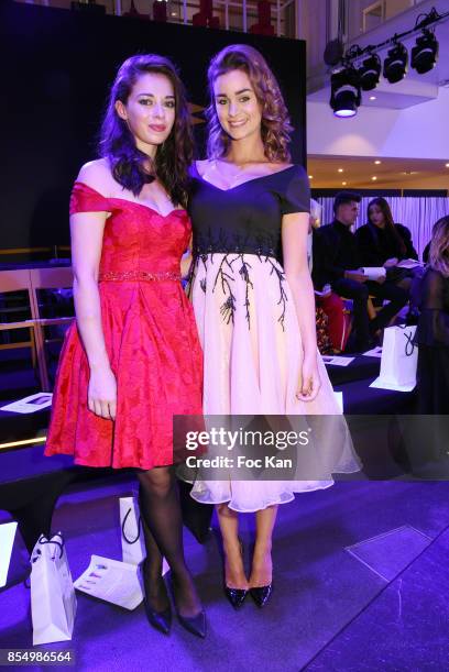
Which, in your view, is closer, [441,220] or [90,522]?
[90,522]

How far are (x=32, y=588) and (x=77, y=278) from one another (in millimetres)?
938

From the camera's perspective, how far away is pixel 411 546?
2.10m

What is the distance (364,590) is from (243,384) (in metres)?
0.91

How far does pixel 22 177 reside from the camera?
4.98 meters

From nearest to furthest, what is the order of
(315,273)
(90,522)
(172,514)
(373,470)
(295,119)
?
(172,514), (90,522), (373,470), (315,273), (295,119)

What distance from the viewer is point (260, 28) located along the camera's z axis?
253 inches

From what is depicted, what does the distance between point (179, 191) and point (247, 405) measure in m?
0.67

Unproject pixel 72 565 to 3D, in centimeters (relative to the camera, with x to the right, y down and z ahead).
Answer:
(-59, 89, 203)

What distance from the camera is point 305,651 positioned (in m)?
1.56

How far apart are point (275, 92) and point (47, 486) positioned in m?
1.50

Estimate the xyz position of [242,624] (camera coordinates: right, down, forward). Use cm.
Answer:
(6, 92, 168)

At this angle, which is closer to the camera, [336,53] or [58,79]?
[58,79]

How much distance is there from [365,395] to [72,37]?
4.38m

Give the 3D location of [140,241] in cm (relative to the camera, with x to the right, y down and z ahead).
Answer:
(-23, -25, 142)

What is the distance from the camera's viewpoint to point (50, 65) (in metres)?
4.88

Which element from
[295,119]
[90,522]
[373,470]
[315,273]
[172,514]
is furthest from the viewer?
[295,119]

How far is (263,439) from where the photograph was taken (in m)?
1.63

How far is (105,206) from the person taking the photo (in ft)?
4.44

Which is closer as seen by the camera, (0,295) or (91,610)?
(91,610)

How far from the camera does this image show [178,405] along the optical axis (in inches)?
57.3

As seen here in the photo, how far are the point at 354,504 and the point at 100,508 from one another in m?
1.18

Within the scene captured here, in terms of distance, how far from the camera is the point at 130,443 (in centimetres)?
139
